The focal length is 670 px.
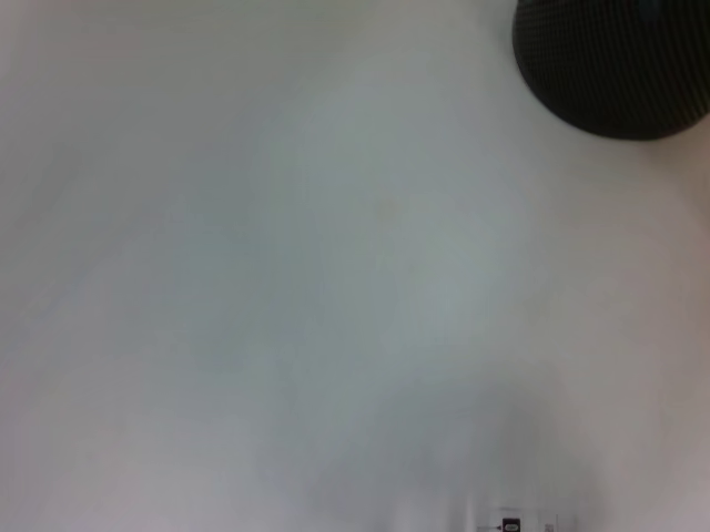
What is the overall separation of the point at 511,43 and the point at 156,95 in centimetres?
12.9

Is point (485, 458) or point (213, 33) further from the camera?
point (213, 33)

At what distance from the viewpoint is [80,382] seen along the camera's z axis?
0.224 metres

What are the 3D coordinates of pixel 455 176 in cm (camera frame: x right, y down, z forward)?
(3.2, -3.1, 23.2)

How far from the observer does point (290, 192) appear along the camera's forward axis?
234mm

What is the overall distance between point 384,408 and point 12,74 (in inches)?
7.16

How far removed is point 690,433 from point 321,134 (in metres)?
0.155

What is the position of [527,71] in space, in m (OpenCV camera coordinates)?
(0.056, -0.067, 0.231)

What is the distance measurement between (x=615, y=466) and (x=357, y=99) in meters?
0.149

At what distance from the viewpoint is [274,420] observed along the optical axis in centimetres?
21.8

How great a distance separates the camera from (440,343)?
221 mm

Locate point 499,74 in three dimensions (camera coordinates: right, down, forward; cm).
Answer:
(4.9, -6.8, 23.9)

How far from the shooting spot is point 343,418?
217mm

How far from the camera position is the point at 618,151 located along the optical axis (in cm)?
23.1

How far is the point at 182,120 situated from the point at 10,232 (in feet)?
0.233

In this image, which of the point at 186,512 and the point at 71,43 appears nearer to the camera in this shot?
the point at 186,512

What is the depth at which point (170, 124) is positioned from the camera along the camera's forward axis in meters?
0.242

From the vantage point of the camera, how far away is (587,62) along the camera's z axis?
20.3 centimetres

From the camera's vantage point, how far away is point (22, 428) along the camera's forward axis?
222 mm

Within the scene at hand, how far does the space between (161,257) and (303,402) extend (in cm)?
7.0
